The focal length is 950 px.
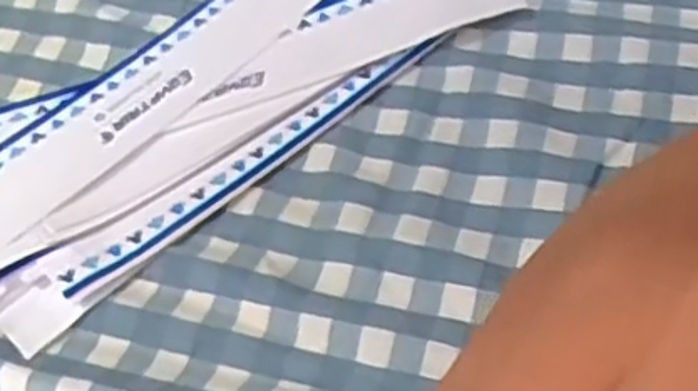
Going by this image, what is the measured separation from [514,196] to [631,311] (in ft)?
0.484

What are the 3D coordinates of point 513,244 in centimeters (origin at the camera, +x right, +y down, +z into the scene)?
(4.7, 1.4, 27.1)

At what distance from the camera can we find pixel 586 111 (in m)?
0.295

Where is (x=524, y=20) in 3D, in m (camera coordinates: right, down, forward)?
(0.059, -0.058, 0.316)

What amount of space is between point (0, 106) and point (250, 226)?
99 mm

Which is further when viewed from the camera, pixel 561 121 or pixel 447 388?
pixel 561 121

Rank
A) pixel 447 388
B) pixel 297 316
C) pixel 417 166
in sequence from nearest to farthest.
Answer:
pixel 447 388 → pixel 297 316 → pixel 417 166

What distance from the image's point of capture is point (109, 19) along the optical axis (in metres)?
0.344

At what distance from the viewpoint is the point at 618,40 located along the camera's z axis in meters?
0.305

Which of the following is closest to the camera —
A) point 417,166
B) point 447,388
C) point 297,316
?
point 447,388

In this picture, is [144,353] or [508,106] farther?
[508,106]

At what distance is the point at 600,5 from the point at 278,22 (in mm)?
108

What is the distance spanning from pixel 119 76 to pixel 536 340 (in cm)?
21.3

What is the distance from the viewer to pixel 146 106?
1.016 feet

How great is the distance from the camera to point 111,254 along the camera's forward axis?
28.3 cm

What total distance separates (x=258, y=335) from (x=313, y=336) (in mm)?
16

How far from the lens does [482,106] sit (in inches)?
11.74

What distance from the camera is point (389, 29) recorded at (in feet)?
1.036

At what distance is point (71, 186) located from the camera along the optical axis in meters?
0.293

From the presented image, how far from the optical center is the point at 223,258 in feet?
0.929

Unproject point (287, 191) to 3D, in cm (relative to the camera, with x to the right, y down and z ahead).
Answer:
(-1.9, -0.1, 29.4)

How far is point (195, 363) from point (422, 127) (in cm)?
10.1

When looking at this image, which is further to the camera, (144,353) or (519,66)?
(519,66)
